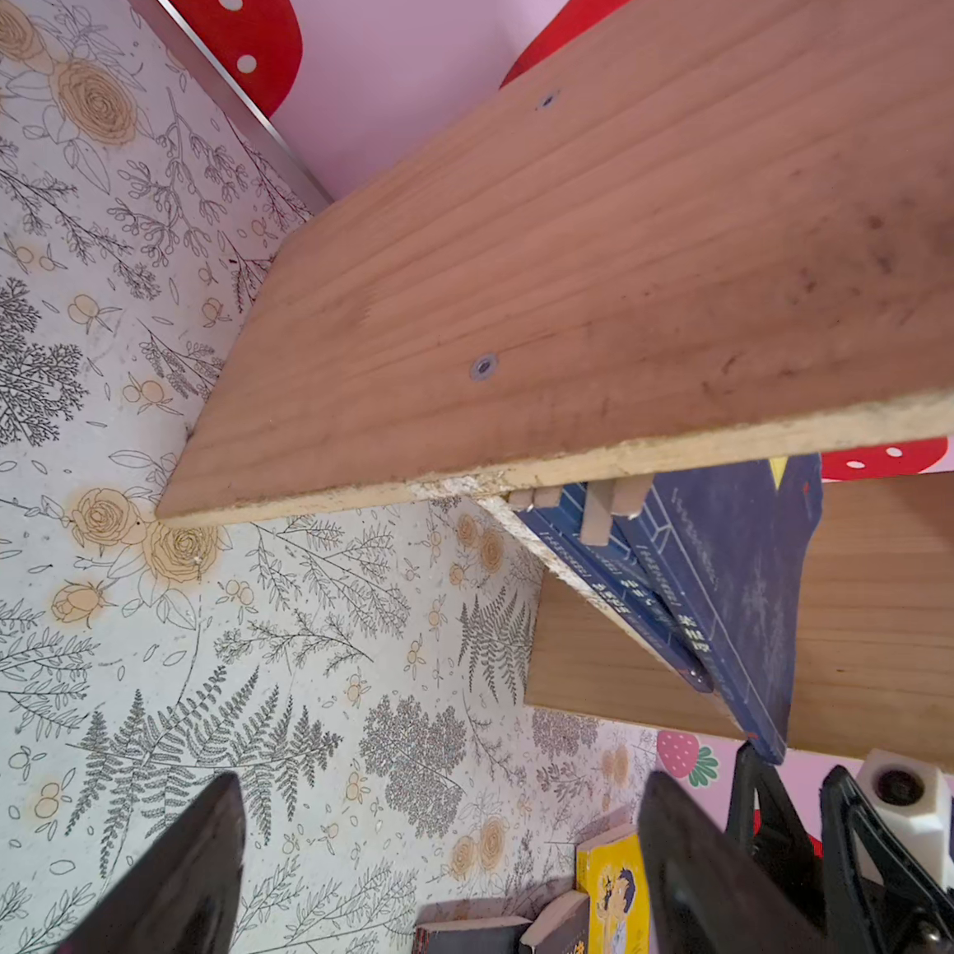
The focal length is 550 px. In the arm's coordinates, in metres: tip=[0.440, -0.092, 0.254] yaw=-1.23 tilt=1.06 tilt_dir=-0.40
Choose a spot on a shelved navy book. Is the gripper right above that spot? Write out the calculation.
Shelved navy book: pixel (718, 537)
Spot straight below the gripper: (31, 688)
Gap right in the image ~ 0.149 m
Gap up in the image ~ 0.054 m
Image right, in the arm's axes = (cos(yaw), sin(yaw)) = (cos(-1.23), sin(-1.23)) = (0.334, -0.942)
Image up, in the arm's axes = (-sin(yaw), cos(yaw)) = (0.942, 0.334)
Move = gap right * image right + gap up * image up = 0.149 * (0.334, -0.942) + 0.054 * (0.942, 0.334) = (0.101, -0.122) m
New position = tip + move = (0.440, -0.092) + (0.101, -0.122) = (0.541, -0.214) m
Length of the move = sqrt(0.101**2 + (-0.122)**2) = 0.158 m
Lined up (within 0.02 m)? 0.158 >= 0.02, so no
